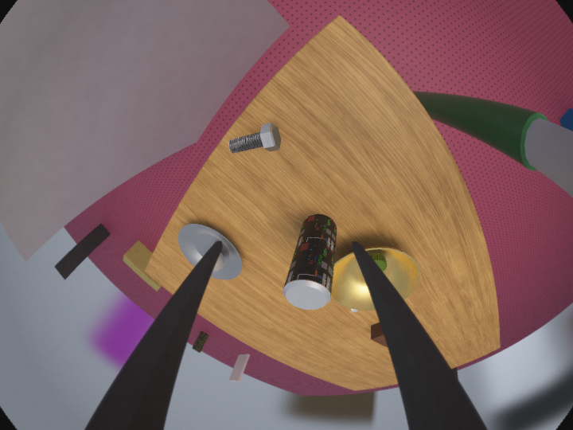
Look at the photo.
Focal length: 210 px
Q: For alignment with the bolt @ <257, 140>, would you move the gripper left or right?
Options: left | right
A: left
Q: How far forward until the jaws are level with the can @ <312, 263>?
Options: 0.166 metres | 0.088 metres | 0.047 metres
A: 0.088 metres
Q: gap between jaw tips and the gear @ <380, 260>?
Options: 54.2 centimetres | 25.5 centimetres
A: 25.5 centimetres
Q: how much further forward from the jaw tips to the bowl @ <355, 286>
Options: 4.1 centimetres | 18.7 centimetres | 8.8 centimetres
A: 18.7 centimetres
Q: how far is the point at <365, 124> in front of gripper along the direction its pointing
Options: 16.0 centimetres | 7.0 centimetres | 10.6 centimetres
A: 16.0 centimetres
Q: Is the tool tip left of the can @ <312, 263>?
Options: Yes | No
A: Yes
